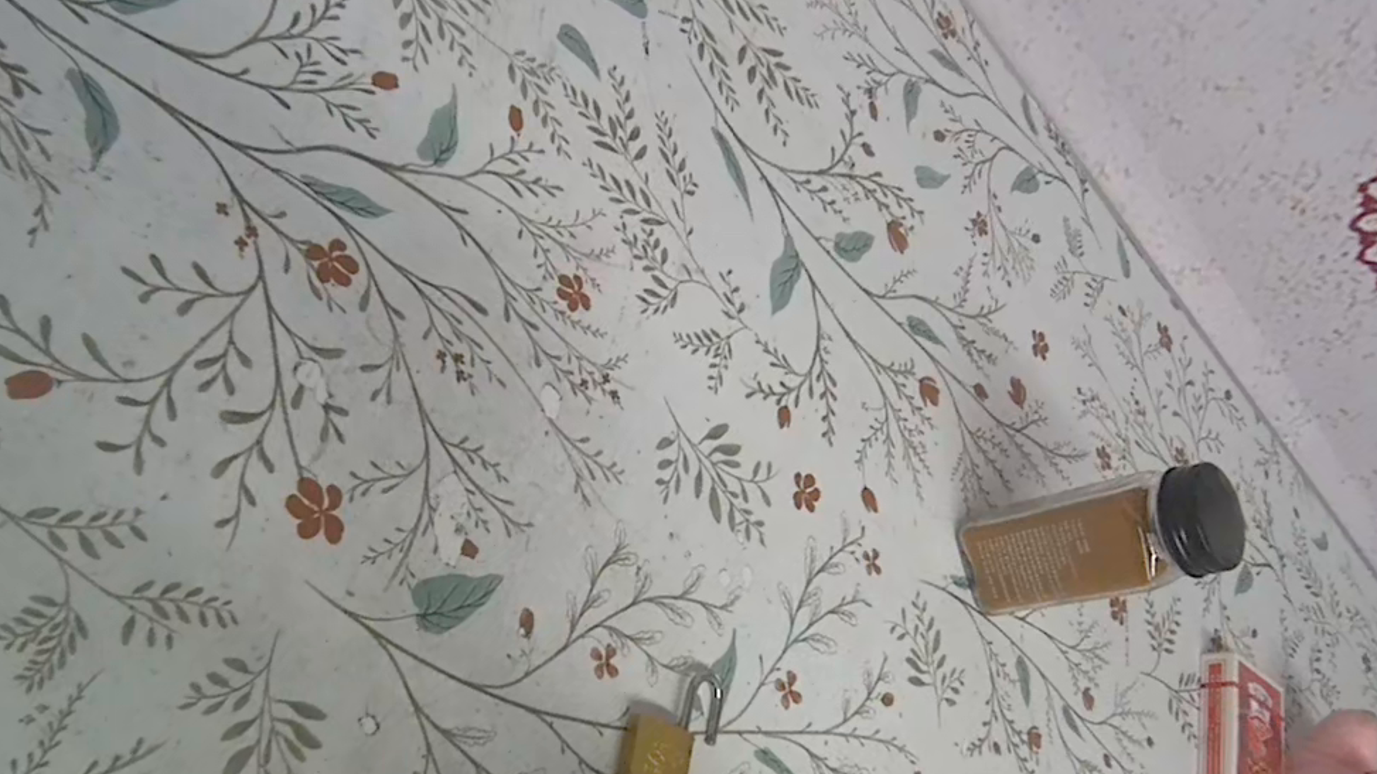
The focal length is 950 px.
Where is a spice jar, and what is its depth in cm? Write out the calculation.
Position in the image: (1090, 544)
Edge pixels: (1092, 486), (1116, 595)
Size in the image = √((1116 − 1092)² + (595 − 486)²) = 112 px
Physical size ≈ 4.4 cm
Distance from the camera = focal length × physical size ÷ size in the image = 950 × 4.4 ÷ 112 = 37.3 cm
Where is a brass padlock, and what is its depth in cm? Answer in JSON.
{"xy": [657, 743], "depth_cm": 32.7}
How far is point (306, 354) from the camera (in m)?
0.293
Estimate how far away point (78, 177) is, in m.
0.266
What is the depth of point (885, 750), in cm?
40.2
